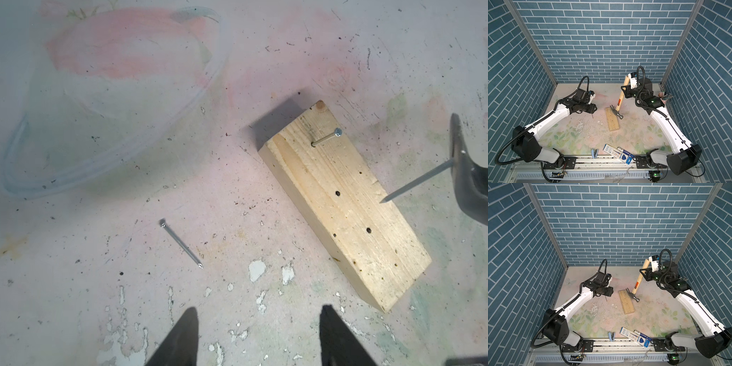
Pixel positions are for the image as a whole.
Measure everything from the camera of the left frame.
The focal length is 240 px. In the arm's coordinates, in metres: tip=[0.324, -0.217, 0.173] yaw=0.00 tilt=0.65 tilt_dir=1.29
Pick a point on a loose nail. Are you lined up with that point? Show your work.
Loose nail: at (181, 243)
Where the gripper would land if lowered vertically: (227, 250)
Error right in the picture ≈ -0.047 m
Error up in the picture ≈ 0.008 m
Picture right, in the arm's axes = (cos(yaw), sin(yaw)) = (cos(0.00), sin(0.00)) = (1.000, 0.000)
Picture up, in the arm's axes = (-sin(yaw), cos(yaw)) = (0.000, 1.000)
Move = error right × picture right + error up × picture up = -0.047 × (1.000, 0.000) + 0.008 × (0.000, 1.000) = (-0.047, 0.008) m
Target = tip + move = (0.324, -0.217) + (-0.047, 0.008) = (0.277, -0.209) m
Distance to move = √((-0.047)² + 0.008²) = 0.048 m
Lined up (within 0.02 m)? 0.048 ≥ 0.02, so no
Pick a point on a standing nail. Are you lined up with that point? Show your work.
Standing nail: at (327, 136)
Where the gripper would land if lowered vertically: (227, 250)
Error right in the picture ≈ 0.094 m
Error up in the picture ≈ 0.108 m
Picture right, in the arm's axes = (cos(yaw), sin(yaw)) = (cos(0.00), sin(0.00)) = (1.000, 0.000)
Picture up, in the arm's axes = (-sin(yaw), cos(yaw)) = (0.000, 1.000)
Move = error right × picture right + error up × picture up = 0.094 × (1.000, 0.000) + 0.108 × (0.000, 1.000) = (0.094, 0.108) m
Target = tip + move = (0.324, -0.217) + (0.094, 0.108) = (0.418, -0.109) m
Distance to move = √(0.094² + 0.108²) = 0.143 m
Lined up (within 0.02 m)? 0.143 ≥ 0.02, so no
